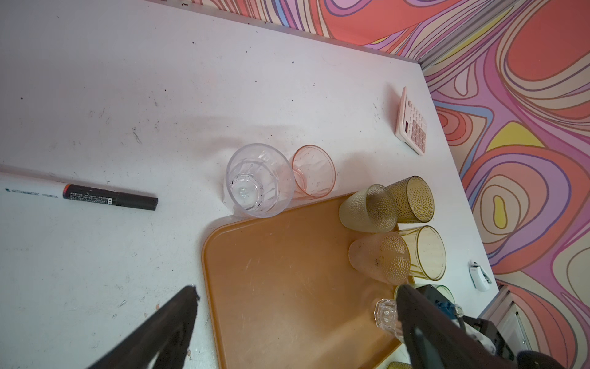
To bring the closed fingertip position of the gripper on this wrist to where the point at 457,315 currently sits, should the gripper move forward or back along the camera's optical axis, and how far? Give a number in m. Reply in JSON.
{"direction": "forward", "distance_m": 0.119}

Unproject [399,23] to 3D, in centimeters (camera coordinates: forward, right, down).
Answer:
(54.9, 27.3, -39.3)

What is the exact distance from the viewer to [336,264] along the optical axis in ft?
1.179

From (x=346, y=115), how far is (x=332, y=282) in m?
0.324

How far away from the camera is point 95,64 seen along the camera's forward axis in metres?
0.264

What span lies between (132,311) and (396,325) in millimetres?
372

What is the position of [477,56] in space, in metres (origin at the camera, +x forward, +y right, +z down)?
(0.617, 0.542, -0.350)

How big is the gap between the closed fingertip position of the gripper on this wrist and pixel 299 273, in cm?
24.5

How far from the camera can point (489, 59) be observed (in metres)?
0.595

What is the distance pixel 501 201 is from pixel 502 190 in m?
0.032

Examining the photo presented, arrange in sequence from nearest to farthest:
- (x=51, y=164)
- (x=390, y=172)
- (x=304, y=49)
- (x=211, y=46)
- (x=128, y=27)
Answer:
(x=51, y=164), (x=128, y=27), (x=211, y=46), (x=304, y=49), (x=390, y=172)

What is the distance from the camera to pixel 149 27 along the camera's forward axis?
0.306 meters

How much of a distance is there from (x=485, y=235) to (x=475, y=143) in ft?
0.911

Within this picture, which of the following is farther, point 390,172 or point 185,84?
point 390,172

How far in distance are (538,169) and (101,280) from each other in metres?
0.917

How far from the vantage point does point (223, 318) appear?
0.264m

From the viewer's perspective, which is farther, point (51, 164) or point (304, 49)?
point (304, 49)

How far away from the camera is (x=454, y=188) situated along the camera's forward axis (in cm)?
61.4

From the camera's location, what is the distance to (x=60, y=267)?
211 millimetres

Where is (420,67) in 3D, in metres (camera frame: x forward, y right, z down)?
(0.686, 0.411, -0.354)

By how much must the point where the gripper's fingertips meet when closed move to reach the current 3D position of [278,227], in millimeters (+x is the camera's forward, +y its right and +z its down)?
(232, -27, 16)

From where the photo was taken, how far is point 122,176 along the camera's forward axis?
0.822 feet

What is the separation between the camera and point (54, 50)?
9.76 inches

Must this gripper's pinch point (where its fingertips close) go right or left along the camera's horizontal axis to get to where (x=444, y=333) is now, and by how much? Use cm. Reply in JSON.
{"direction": "right", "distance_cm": 4.8}

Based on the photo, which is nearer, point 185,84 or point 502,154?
point 185,84

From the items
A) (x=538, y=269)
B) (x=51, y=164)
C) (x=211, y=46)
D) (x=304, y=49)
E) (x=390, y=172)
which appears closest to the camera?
(x=51, y=164)

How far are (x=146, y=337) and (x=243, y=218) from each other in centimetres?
24.3
